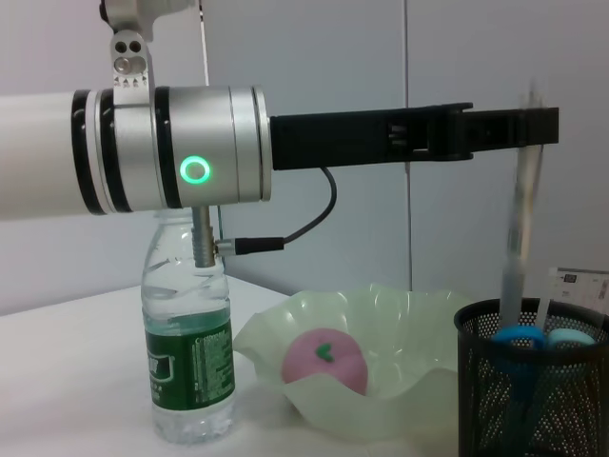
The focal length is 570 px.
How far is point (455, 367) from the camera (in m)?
0.48
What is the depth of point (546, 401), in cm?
28.3
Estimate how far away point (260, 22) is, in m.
0.71
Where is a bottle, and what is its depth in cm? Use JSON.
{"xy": [185, 297], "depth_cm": 38.1}
